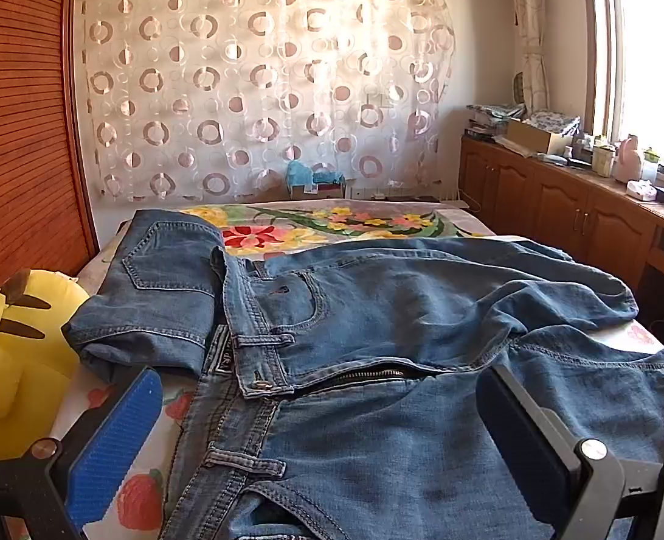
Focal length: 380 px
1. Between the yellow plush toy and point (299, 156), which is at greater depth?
point (299, 156)
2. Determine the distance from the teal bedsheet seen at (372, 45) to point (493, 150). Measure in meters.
no teal bedsheet visible
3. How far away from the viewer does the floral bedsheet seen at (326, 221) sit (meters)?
1.43 m
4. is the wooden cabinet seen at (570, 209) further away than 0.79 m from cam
yep
